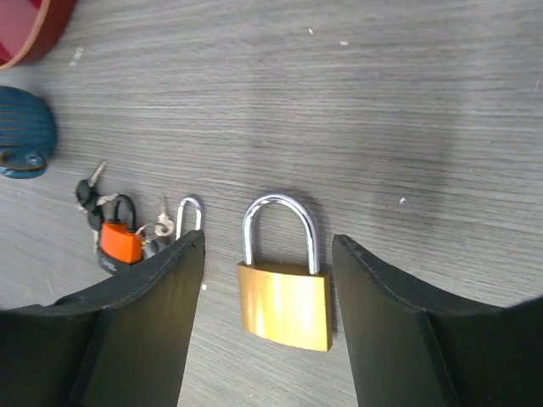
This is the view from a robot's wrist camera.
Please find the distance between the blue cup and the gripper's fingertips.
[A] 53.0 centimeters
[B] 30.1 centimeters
B
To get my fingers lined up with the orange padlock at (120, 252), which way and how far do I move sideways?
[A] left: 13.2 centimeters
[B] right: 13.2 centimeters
A
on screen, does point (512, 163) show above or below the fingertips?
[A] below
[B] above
B
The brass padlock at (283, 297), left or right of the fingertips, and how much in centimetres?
right: 1.0 centimeters
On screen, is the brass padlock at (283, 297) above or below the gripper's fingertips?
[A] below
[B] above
A
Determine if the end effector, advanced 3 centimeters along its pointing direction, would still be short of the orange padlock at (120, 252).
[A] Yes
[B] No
A
